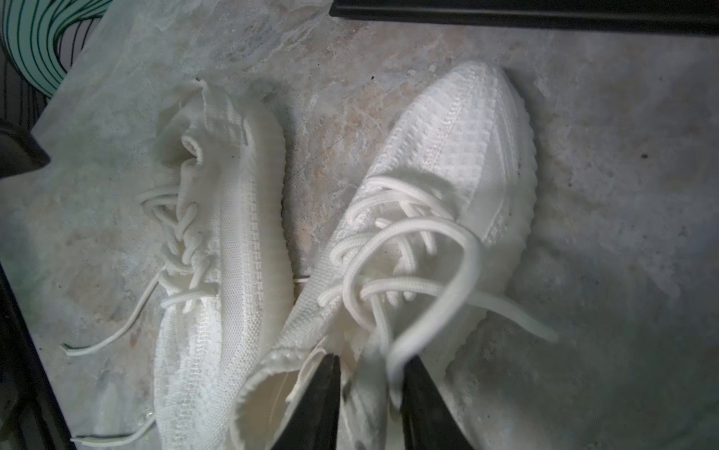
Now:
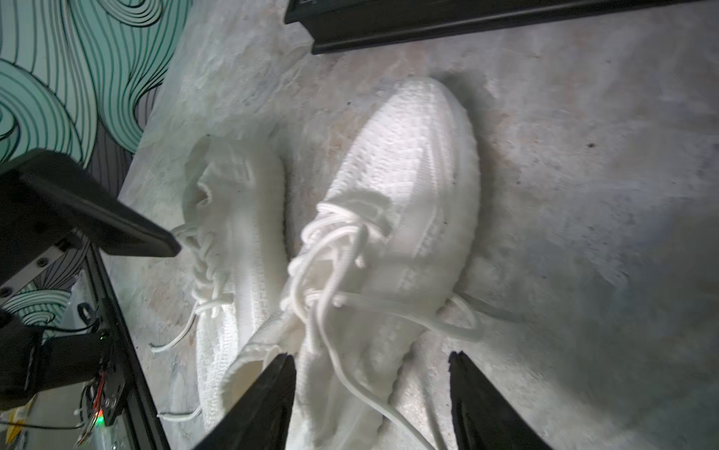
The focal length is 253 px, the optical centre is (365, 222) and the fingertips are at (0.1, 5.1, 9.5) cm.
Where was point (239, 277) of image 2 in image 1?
[228, 263]
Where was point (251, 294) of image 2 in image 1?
[243, 286]
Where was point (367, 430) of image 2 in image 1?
out of view
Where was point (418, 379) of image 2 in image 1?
[452, 389]
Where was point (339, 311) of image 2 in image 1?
[406, 306]
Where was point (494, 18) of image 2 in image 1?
[553, 16]
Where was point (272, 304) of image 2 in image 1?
[271, 298]
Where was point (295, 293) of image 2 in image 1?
[350, 282]
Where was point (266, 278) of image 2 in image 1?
[263, 267]
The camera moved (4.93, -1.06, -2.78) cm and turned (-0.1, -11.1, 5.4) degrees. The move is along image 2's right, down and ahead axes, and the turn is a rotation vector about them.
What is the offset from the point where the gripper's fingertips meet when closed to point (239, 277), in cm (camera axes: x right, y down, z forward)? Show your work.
Match in image 1: (228, 263)
Lens distortion: small
Corrected for the turn = (228, 263) rotated by (0.1, 11.1, -5.4) degrees = (290, 269)
Shift in x = 290 - 239 = 51 px
Pixels from centre = 290 - 365 = -75 px
Depth = (focal length * move right - pixels from centre * move ahead) / shift = (253 * 4.93 - (-75) * (-2.78)) / 51 = (1247.29 - 208.5) / 51 = 1038.79 / 51 = 20.4 cm
Right of the camera ≈ -10.2 cm
Down from the camera ≈ 4.2 cm
Offset = (right, down, depth) - fingertips = (-10.2, 4.2, 20.4) - (0.1, 5.1, 9.5) = (-10.3, -0.9, 10.9) cm
Would the fingertips close on that exact spot? no
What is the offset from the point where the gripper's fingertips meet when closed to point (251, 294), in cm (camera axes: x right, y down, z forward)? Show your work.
Match in image 1: (243, 286)
Lens distortion: small
Corrected for the turn = (243, 286) rotated by (0.1, 11.1, -5.4) degrees = (305, 289)
Shift in x = 305 - 251 = 54 px
Pixels from centre = 305 - 365 = -60 px
Depth = (focal length * move right - pixels from centre * move ahead) / shift = (253 * 4.93 - (-60) * (-2.78)) / 54 = (1247.29 - 166.8) / 54 = 1080.49 / 54 = 20.0 cm
Right of the camera ≈ -9.1 cm
Down from the camera ≈ 5.4 cm
Offset = (right, down, depth) - fingertips = (-9.1, 5.4, 20.0) - (0.1, 5.1, 9.5) = (-9.2, 0.3, 10.5) cm
Would the fingertips close on that exact spot? no
